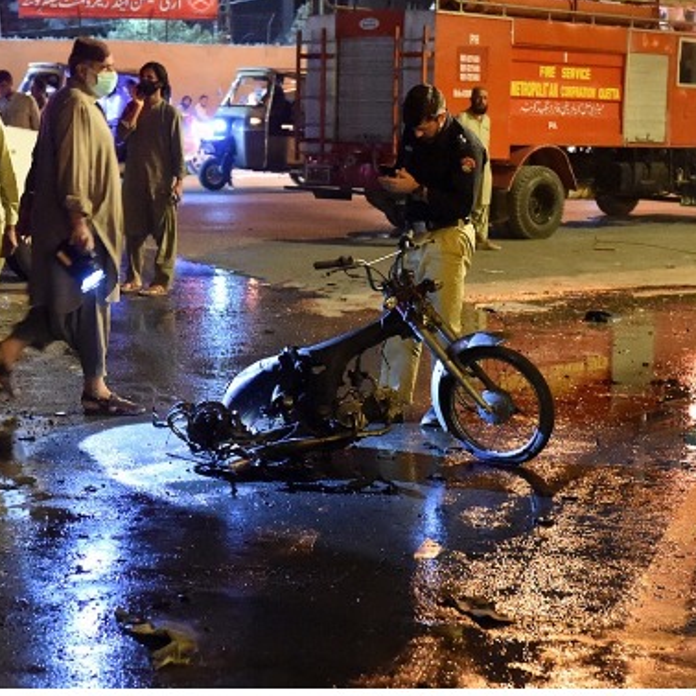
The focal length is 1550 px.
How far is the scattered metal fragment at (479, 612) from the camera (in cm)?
498.0
